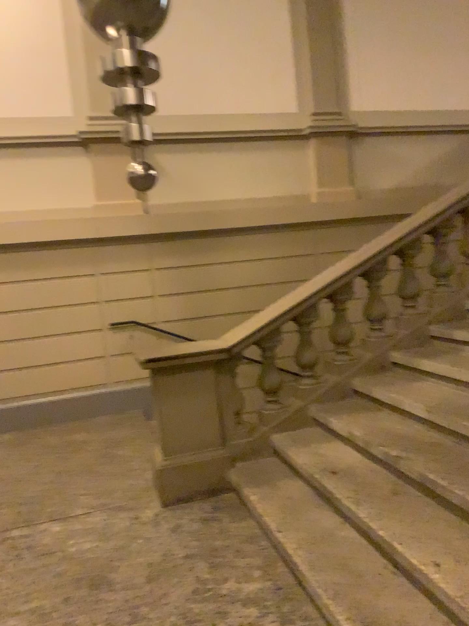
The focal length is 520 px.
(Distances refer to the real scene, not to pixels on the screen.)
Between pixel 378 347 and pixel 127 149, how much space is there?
88.6 inches

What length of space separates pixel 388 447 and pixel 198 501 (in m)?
1.26

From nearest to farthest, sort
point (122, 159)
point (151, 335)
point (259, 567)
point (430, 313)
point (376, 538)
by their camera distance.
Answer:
point (376, 538), point (259, 567), point (122, 159), point (151, 335), point (430, 313)

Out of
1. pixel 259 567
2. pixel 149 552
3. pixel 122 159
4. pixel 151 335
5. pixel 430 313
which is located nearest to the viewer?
pixel 259 567

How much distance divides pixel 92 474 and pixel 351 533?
7.16ft

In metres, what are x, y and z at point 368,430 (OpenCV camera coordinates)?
(0.80, 0.73, 3.05)

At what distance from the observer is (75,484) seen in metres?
3.74

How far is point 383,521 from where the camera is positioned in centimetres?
229

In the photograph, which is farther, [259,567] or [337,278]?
[337,278]

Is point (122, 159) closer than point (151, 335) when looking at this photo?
Yes

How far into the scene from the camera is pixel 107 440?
183 inches

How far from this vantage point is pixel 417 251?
3984 millimetres

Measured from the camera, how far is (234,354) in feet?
11.5

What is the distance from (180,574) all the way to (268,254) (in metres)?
2.12

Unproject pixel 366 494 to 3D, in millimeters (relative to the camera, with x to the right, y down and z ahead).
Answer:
(652, 920, 2545)

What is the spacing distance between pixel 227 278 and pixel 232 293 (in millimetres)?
111

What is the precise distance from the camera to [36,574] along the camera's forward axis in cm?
265

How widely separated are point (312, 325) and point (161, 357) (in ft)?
3.67

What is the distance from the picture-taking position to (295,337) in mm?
3689

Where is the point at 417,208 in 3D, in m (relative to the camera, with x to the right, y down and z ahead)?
(1.37, -0.73, 3.84)

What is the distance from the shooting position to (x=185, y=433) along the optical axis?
340 centimetres

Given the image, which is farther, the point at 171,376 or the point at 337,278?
the point at 337,278

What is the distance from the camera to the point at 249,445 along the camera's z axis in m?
3.56
